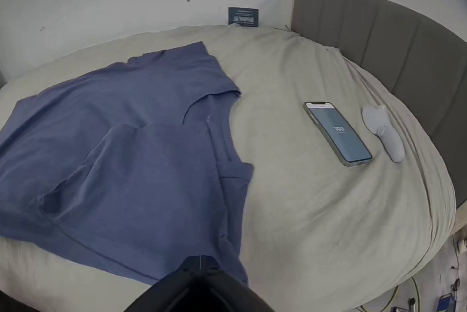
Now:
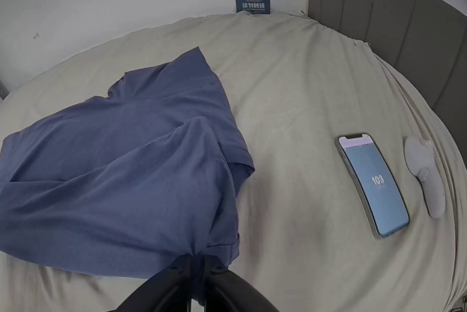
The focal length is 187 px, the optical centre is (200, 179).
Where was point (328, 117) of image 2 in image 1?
[297, 92]
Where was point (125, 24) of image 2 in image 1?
[127, 27]
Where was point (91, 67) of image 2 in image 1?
[100, 57]
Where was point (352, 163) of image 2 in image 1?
[317, 117]
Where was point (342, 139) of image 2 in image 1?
[308, 104]
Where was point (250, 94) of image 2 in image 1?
[239, 76]
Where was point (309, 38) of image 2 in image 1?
[289, 44]
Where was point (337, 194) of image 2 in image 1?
[306, 133]
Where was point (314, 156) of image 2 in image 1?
[287, 111]
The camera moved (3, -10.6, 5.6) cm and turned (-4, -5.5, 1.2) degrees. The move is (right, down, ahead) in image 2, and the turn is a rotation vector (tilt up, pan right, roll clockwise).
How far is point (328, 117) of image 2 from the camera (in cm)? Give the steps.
In image 1: (297, 92)
Lens distortion: too large to triangulate
Depth by eye ~ 22.0 cm
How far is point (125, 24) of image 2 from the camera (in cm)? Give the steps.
In image 1: (127, 27)
Lens distortion: too large to triangulate
Depth by eye ~ 71.1 cm
